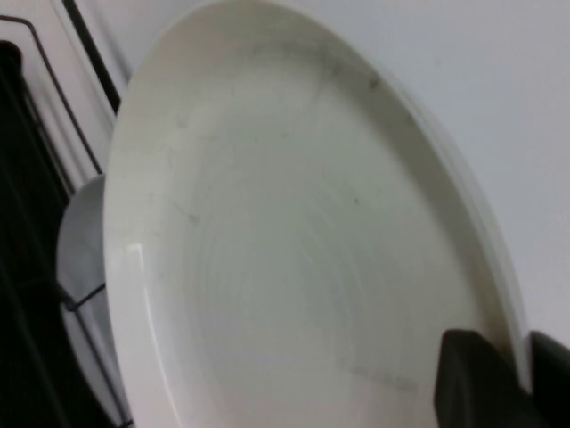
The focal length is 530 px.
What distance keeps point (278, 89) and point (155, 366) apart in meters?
0.125

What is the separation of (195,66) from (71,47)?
29.3 cm

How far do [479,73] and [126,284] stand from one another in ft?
0.597

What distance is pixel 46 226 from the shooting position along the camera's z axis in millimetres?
381

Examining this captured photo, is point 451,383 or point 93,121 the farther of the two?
point 93,121

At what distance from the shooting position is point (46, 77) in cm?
42.0

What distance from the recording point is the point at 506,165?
0.239 meters

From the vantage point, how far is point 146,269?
23.1cm

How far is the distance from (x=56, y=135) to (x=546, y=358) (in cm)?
38.9

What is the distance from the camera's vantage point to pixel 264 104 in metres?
0.182

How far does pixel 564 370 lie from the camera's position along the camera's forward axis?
0.095 meters

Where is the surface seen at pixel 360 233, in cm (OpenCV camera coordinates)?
(2.5, 0.4, 16.4)

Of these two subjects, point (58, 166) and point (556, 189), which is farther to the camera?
point (58, 166)

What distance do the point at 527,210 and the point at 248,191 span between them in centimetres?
12.8

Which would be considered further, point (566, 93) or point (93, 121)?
point (93, 121)

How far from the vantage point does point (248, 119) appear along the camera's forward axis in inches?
7.37

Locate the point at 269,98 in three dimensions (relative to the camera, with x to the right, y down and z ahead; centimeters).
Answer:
(-0.3, -4.1, 18.1)

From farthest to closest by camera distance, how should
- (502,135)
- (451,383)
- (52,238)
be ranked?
(52,238) → (502,135) → (451,383)

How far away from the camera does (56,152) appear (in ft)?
1.335

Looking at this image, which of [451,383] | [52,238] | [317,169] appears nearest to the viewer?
[451,383]

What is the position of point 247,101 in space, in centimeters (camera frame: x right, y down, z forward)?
(-1.0, -4.1, 18.6)

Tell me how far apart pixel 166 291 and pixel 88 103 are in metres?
0.255

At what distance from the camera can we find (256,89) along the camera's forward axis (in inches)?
7.17
